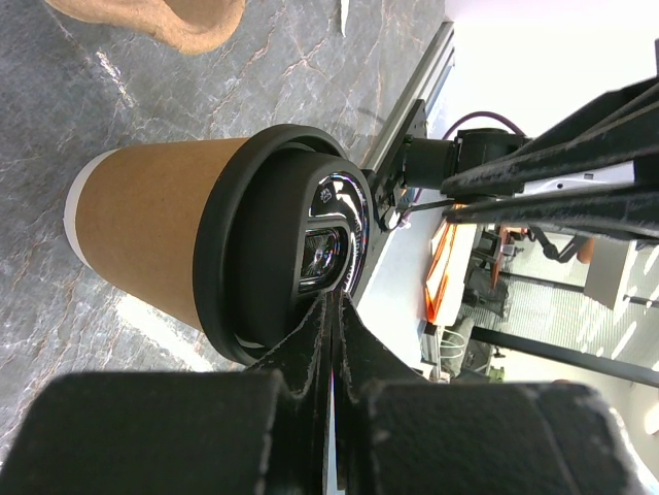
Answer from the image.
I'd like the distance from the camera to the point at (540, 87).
27.3 inches

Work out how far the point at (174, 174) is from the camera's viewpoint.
5.1 inches

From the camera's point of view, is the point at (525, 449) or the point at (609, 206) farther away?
The point at (609, 206)

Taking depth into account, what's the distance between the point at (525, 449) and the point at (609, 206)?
4.6 inches

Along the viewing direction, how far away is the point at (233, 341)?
4.8 inches

